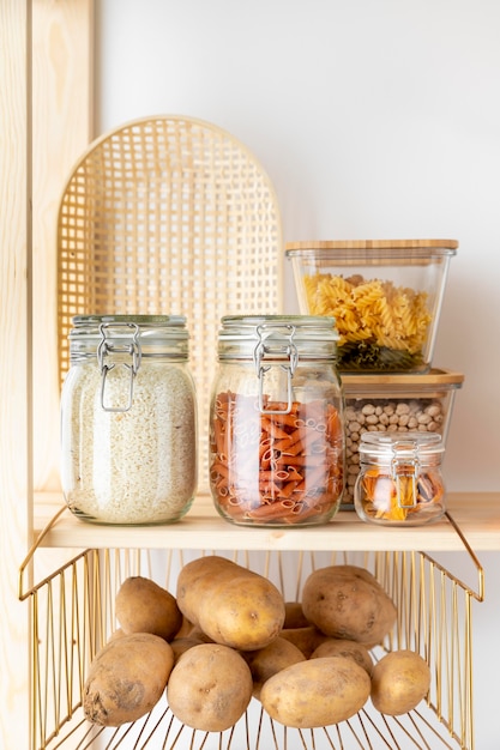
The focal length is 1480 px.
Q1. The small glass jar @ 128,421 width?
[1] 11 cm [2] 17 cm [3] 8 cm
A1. 1

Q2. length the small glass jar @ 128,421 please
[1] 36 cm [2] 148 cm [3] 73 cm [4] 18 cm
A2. 4

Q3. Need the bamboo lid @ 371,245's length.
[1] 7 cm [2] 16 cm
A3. 2

